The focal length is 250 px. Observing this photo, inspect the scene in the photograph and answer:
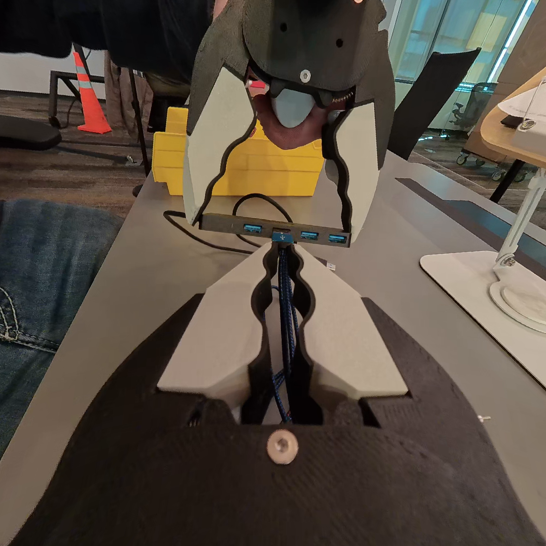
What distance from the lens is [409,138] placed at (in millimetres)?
1078

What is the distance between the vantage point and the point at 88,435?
5.6 cm

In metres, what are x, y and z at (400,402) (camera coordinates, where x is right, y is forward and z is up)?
(0.031, 0.060, -0.031)

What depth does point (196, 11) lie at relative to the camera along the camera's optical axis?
0.625 ft

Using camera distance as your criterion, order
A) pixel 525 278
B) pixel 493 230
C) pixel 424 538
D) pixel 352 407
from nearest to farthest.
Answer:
pixel 424 538, pixel 352 407, pixel 525 278, pixel 493 230

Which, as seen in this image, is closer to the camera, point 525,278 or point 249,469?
point 249,469

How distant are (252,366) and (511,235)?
402 millimetres

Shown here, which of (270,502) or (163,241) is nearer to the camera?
(270,502)

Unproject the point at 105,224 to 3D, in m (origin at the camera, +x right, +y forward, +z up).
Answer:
(-0.239, 0.371, 0.069)

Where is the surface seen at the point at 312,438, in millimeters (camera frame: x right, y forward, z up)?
(8, 51, -33)

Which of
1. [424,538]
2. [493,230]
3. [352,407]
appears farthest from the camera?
[493,230]

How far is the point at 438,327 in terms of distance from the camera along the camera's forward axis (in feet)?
0.885

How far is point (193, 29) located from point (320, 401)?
270 mm

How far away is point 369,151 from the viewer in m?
0.163

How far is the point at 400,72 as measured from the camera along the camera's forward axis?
14.503ft

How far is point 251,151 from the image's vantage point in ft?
1.363

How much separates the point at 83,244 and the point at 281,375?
12.09 inches

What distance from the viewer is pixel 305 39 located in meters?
0.133

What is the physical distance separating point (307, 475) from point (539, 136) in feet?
1.157

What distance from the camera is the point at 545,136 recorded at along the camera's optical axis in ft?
0.752

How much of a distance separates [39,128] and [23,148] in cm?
5.2

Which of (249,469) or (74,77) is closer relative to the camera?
(249,469)

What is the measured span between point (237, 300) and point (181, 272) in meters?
0.229
